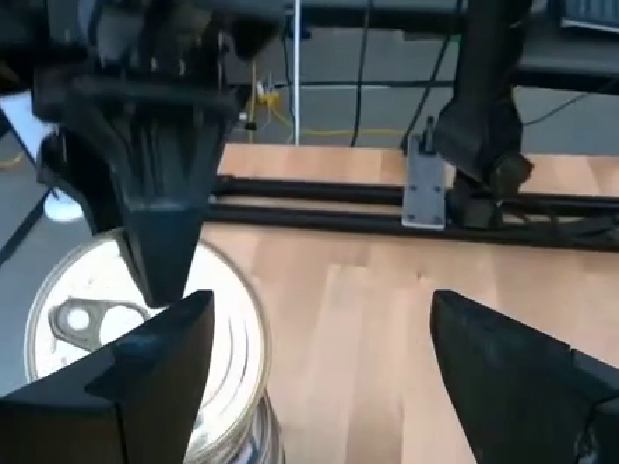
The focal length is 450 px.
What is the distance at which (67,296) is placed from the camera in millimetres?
155

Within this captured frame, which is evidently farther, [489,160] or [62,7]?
[489,160]

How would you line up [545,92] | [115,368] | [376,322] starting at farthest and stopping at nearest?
[545,92], [376,322], [115,368]

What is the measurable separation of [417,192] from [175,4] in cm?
50.4

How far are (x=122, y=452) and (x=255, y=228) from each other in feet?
1.79

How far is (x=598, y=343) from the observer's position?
1.484 ft

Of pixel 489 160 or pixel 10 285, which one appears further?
pixel 10 285

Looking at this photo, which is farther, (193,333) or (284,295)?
(284,295)

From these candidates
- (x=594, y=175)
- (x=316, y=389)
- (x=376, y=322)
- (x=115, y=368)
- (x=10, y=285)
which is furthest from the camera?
(x=10, y=285)

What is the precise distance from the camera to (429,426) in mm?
410

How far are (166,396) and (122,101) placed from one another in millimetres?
112

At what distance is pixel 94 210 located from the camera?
200 mm

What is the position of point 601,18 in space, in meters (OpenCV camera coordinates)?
(0.464, -0.340, 0.737)

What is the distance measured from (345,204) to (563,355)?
1.769 feet

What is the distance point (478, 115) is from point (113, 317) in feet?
1.28

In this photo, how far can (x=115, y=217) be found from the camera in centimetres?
20.1

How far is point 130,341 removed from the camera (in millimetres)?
71

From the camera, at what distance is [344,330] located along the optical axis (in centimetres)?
48.4

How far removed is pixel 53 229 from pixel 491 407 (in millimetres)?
2067

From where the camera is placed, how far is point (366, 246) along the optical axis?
56.0 centimetres

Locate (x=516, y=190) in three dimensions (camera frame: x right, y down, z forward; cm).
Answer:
(21.9, -4.4, 49.2)

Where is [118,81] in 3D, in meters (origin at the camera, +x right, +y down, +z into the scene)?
(-0.063, -0.049, 0.145)

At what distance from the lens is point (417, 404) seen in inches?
16.72
